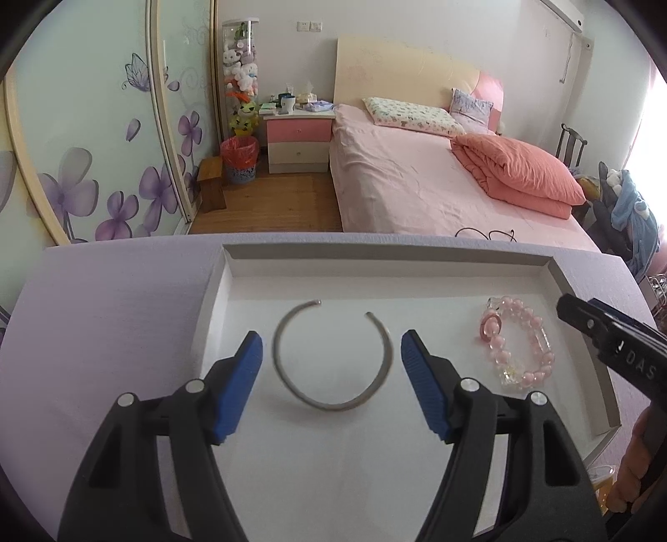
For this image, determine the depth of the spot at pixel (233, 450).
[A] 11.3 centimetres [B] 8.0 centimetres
A
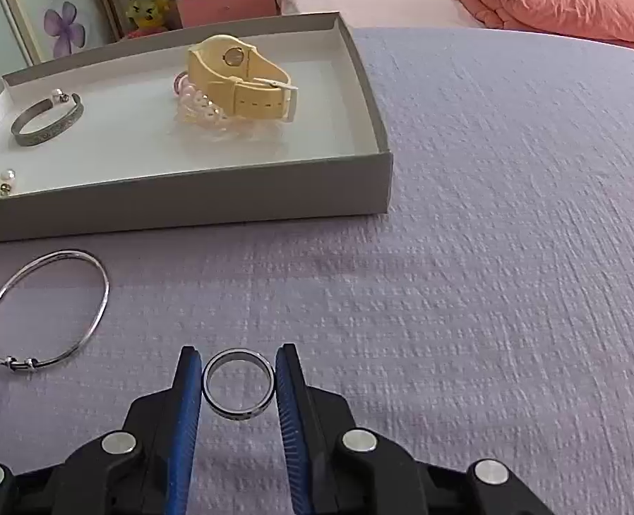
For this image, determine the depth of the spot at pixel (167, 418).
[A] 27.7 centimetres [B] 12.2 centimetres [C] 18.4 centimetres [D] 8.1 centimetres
D
